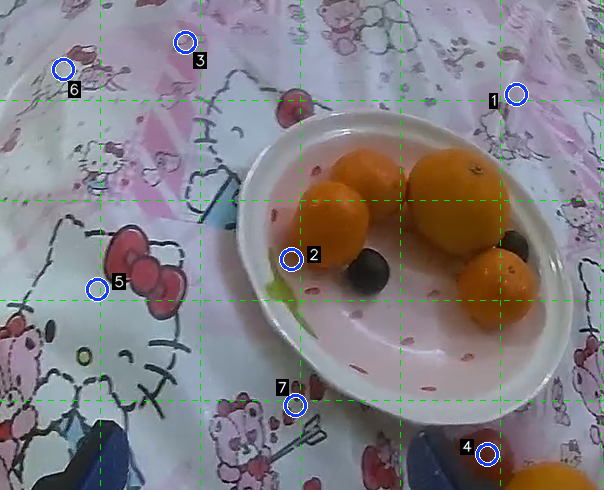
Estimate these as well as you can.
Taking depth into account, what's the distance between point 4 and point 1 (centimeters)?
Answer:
approximately 30.3 centimeters
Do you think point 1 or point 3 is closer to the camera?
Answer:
point 3
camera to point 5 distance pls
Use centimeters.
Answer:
approximately 19.9 centimeters
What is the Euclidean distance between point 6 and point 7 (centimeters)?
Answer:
approximately 25.2 centimeters
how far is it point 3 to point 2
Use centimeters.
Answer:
approximately 17.5 centimeters
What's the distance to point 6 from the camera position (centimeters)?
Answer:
approximately 27.1 centimeters
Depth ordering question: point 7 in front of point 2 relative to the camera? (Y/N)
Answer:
Y
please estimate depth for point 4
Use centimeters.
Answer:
approximately 19.8 centimeters
